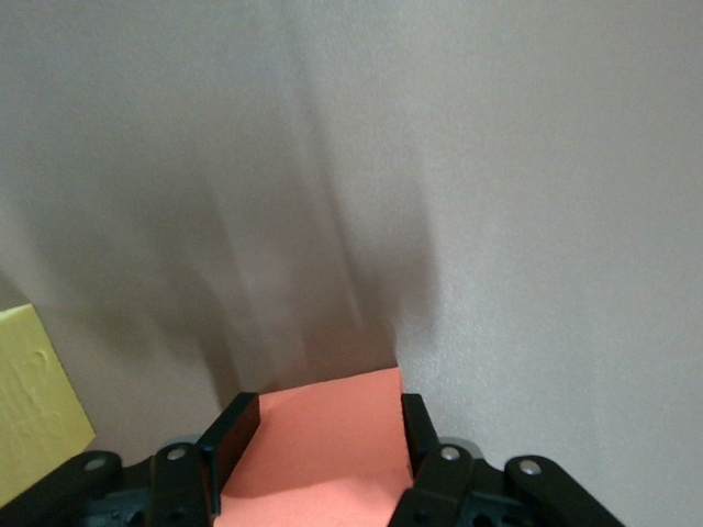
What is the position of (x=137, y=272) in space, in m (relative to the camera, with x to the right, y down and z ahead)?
(-0.080, 0.002, 0.156)

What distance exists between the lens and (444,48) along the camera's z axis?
0.140m

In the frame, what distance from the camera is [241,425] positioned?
0.460ft

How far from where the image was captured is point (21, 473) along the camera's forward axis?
0.452 feet

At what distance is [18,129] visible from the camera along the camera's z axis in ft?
0.464

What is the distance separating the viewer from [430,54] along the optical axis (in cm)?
14.0

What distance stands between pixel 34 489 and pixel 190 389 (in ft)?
0.235

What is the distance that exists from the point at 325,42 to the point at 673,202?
0.138 metres

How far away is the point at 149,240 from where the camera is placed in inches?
6.01

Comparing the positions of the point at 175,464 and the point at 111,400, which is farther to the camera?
the point at 111,400

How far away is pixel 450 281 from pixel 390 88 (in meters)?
0.072

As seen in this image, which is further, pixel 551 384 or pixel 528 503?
pixel 551 384

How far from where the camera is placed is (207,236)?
0.502 ft

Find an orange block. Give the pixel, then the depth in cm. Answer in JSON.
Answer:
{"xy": [330, 467], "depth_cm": 12.8}

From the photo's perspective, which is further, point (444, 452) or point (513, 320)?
point (513, 320)

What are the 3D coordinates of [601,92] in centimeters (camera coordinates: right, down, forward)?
(8.5, -6.0, 14.5)

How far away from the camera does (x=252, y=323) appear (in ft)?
0.533

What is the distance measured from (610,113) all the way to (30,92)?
0.642ft
